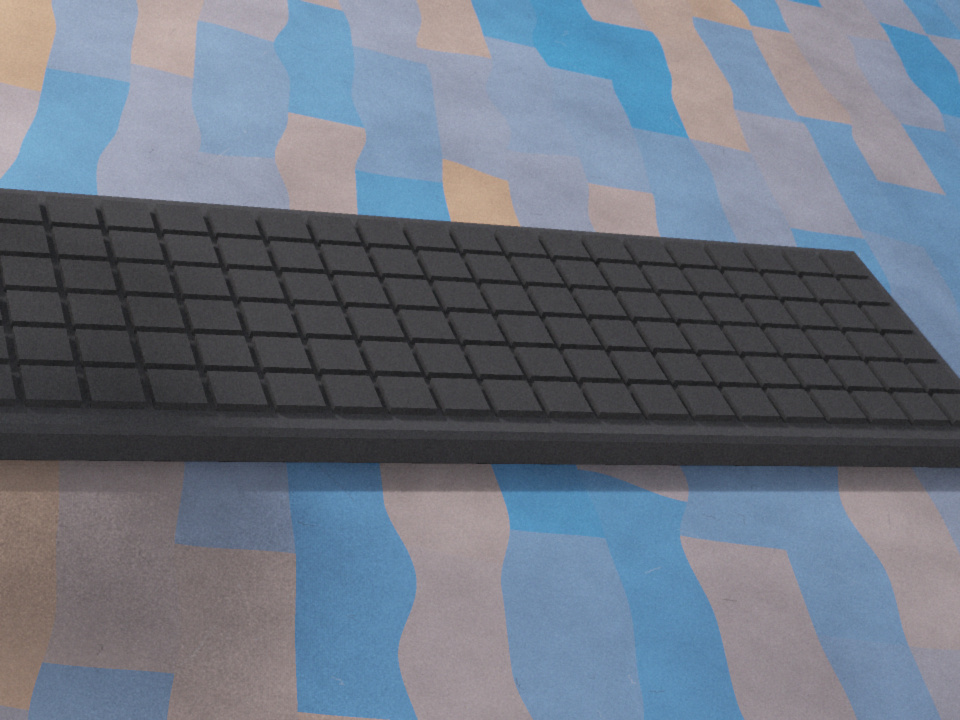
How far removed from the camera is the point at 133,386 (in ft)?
1.66

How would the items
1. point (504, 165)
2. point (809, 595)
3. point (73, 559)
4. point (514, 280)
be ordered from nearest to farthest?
point (73, 559)
point (809, 595)
point (514, 280)
point (504, 165)

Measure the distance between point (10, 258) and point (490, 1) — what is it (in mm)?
398

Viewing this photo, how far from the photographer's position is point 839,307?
675 millimetres

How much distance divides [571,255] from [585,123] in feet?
0.52

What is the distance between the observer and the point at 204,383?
0.52 metres

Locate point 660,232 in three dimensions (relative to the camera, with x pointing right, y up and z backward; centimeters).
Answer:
(7.8, 5.5, -71.9)

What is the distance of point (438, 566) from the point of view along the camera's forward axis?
19.89 inches

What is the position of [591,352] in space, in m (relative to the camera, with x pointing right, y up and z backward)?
(0.040, 0.003, -0.594)

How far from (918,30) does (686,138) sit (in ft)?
0.98

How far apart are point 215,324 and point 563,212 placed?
0.695 ft

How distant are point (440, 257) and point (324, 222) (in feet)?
0.15

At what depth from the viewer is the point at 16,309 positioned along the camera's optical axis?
519 mm

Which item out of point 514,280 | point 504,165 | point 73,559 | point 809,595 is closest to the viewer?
point 73,559

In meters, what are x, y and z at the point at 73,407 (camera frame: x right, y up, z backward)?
(-0.120, -0.014, -0.494)

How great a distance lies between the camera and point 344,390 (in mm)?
534

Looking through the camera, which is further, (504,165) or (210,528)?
(504,165)

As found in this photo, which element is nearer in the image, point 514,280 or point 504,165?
point 514,280

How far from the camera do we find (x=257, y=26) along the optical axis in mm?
768

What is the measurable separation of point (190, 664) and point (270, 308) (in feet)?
0.49

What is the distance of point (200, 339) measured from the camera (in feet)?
1.75

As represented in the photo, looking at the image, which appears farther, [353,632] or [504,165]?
[504,165]

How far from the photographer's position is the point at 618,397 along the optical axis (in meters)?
0.58
